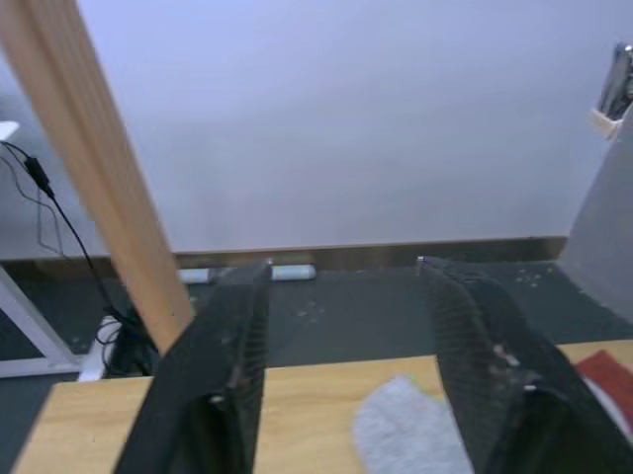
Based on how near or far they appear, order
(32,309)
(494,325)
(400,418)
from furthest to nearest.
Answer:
(32,309) > (400,418) > (494,325)

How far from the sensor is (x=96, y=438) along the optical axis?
285mm

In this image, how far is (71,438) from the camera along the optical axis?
0.286 m

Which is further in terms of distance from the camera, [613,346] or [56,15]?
[613,346]

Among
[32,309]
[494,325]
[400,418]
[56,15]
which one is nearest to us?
[494,325]

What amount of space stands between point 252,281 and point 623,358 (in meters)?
0.364

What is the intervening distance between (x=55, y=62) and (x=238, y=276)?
17.7cm

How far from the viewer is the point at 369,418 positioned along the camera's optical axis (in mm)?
278

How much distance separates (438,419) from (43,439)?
0.959 ft

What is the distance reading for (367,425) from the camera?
27.6 cm

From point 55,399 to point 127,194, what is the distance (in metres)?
0.194

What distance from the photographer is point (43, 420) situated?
299 mm

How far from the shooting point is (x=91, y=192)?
226 millimetres

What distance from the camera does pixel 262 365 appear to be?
74 millimetres

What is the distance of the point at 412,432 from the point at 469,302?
241 mm

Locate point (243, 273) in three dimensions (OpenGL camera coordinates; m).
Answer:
(-0.015, -0.009, -0.087)

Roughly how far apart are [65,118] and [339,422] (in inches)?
10.19

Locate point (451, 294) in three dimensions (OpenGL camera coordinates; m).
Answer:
(0.028, -0.013, -0.080)

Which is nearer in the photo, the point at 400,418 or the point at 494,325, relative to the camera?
the point at 494,325

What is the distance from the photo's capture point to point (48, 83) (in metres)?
0.188

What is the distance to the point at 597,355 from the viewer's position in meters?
0.317

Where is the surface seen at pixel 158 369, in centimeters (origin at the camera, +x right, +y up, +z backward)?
(-2.5, -2.2, -6.3)
